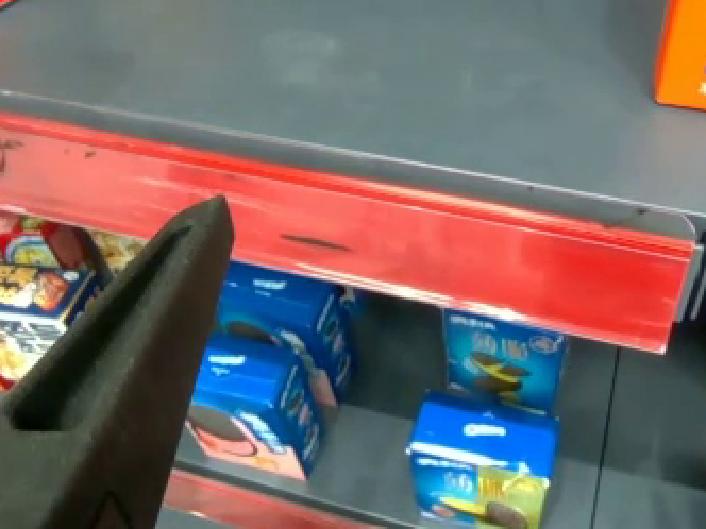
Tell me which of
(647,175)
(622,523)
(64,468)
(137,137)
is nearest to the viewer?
(64,468)

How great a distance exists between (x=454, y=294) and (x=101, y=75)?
0.17 meters

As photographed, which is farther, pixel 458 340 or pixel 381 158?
pixel 458 340

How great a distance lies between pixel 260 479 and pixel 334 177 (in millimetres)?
420

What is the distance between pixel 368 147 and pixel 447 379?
42.2 cm

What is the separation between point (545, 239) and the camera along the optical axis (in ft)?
0.74

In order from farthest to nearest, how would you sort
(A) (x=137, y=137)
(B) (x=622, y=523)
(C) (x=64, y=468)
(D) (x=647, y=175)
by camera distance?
(B) (x=622, y=523) > (A) (x=137, y=137) > (D) (x=647, y=175) > (C) (x=64, y=468)

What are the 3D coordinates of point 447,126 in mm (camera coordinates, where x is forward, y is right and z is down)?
(250, 35, -51)

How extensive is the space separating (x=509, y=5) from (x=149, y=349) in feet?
0.84

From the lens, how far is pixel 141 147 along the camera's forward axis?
27.2 cm

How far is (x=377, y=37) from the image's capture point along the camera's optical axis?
0.29 m

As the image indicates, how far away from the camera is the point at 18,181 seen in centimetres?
30.5

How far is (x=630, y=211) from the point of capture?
0.21m

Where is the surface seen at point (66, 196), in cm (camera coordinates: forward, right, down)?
(29.9, -11.4, -2.8)

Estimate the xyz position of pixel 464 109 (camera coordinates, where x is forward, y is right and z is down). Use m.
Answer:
(0.255, 0.042, -0.058)

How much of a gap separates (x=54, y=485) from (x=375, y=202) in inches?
7.10

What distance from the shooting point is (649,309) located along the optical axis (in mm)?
225

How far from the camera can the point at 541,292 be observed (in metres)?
0.24

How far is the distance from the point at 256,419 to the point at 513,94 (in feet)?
1.17

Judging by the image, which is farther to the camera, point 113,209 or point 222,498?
point 222,498

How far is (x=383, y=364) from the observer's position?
65.7 centimetres

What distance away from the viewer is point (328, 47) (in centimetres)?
29.2

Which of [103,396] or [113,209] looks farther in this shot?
[113,209]
